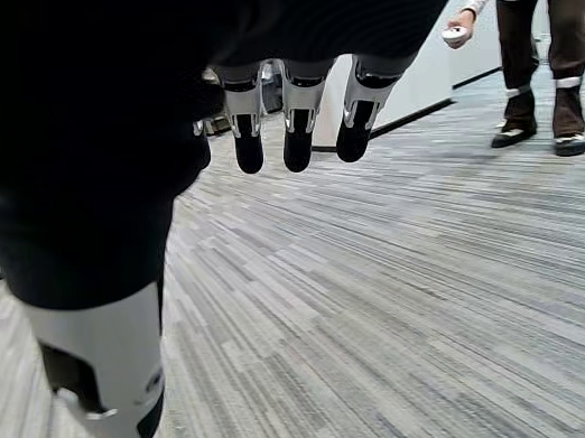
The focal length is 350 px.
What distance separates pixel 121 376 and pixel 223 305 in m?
0.97

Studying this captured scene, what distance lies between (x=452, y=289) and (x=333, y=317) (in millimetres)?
284

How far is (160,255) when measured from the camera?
0.07 metres

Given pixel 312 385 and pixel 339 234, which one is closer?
pixel 312 385

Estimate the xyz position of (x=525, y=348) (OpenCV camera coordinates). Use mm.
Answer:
(416, 235, 655)

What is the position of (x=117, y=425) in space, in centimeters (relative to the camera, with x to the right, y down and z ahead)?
(-3.9, 4.6, 7.3)

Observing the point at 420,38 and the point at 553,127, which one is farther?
the point at 553,127

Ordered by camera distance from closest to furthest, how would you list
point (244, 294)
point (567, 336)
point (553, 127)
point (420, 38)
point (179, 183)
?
point (179, 183)
point (420, 38)
point (567, 336)
point (244, 294)
point (553, 127)

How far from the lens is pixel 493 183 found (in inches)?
52.35

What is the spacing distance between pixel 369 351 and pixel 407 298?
188mm

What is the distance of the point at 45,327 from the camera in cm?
6.0

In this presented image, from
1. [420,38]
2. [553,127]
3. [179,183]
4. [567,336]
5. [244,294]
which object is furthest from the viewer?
[553,127]

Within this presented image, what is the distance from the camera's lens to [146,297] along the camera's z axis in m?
0.07

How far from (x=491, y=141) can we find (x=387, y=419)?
1.58 meters

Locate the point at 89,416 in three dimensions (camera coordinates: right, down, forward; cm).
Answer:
(-4.3, 4.2, 6.9)

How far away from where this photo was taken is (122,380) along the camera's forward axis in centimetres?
6.9

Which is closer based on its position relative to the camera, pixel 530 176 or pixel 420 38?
pixel 420 38

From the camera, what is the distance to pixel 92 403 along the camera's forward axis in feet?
0.22

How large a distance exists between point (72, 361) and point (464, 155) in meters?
1.84

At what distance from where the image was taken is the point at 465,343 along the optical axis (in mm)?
700

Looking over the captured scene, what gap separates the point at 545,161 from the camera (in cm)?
140.2

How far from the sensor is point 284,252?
47.87 inches

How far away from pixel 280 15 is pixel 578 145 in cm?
177.6
